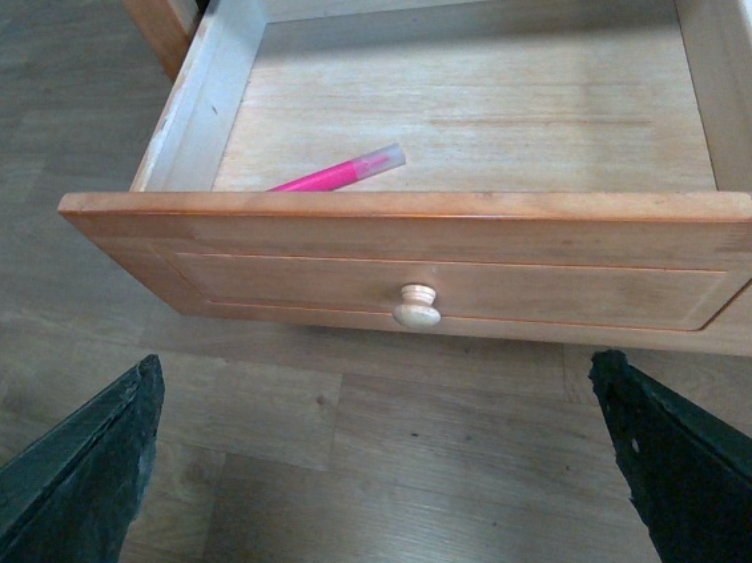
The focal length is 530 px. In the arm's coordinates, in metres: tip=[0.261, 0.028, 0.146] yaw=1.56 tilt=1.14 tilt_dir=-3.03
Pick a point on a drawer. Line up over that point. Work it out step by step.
Drawer: pixel (558, 80)
Spot straight below the gripper: (466, 560)
Gap right in the picture: about 0.113 m
Gap up in the picture: about 0.278 m
Picture right, in the arm's axes = (cos(yaw), sin(yaw)) = (cos(1.56), sin(1.56)) = (0.011, 1.000)
Picture up, in the arm's axes = (-sin(yaw), cos(yaw)) = (-1.000, 0.011)
Move = gap right * picture right + gap up * picture up = 0.113 * (0.011, 1.000) + 0.278 * (-1.000, 0.011) = (-0.277, 0.116) m
Goal = tip + move = (0.261, 0.028) + (-0.277, 0.116) = (-0.016, 0.144) m
Length of the move = sqrt((-0.277)^2 + 0.116^2) = 0.300 m
Lined up to begin with (within 0.02 m)? 0.300 >= 0.02, so no
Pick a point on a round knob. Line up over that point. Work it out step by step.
Round knob: pixel (415, 313)
Spot straight below the gripper: (466, 560)
Gap right in the picture: about -0.002 m
Gap up in the picture: about 0.089 m
Picture right, in the arm's axes = (cos(yaw), sin(yaw)) = (cos(1.56), sin(1.56)) = (0.011, 1.000)
Picture up, in the arm's axes = (-sin(yaw), cos(yaw)) = (-1.000, 0.011)
Move = gap right * picture right + gap up * picture up = -0.002 * (0.011, 1.000) + 0.089 * (-1.000, 0.011) = (-0.089, -0.001) m
Goal = tip + move = (0.261, 0.028) + (-0.089, -0.001) = (0.172, 0.027) m
Length of the move = sqrt((-0.089)^2 + (-0.001)^2) = 0.089 m
Lined up to begin with (within 0.02 m)? 0.089 >= 0.02, so no
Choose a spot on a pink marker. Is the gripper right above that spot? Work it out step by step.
Pink marker: pixel (333, 177)
Spot straight below the gripper: (466, 560)
Gap right in the picture: about -0.051 m
Gap up in the picture: about 0.210 m
Picture right, in the arm's axes = (cos(yaw), sin(yaw)) = (cos(1.56), sin(1.56)) = (0.011, 1.000)
Picture up, in the arm's axes = (-sin(yaw), cos(yaw)) = (-1.000, 0.011)
Move = gap right * picture right + gap up * picture up = -0.051 * (0.011, 1.000) + 0.210 * (-1.000, 0.011) = (-0.211, -0.049) m
Goal = tip + move = (0.261, 0.028) + (-0.211, -0.049) = (0.050, -0.021) m
Length of the move = sqrt((-0.211)^2 + (-0.049)^2) = 0.217 m
Lined up (within 0.02 m)? 0.217 >= 0.02, so no
